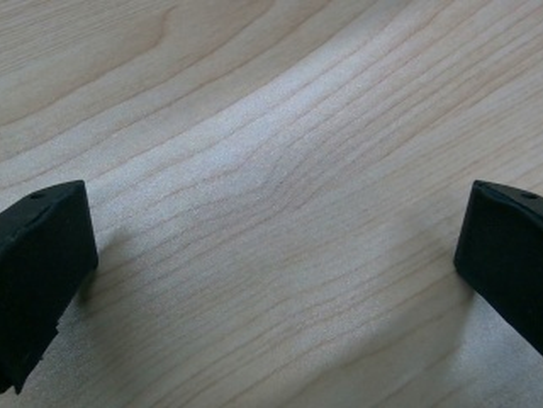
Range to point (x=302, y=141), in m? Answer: Maybe 0.109 m.
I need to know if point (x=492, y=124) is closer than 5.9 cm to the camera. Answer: No.
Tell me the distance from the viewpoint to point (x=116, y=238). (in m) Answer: Roughly 0.094 m.
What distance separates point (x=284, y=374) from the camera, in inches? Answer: 3.4 in from the camera.
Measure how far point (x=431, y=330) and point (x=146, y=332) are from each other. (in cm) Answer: I'd say 6.9 cm.
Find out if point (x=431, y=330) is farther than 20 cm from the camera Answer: No.
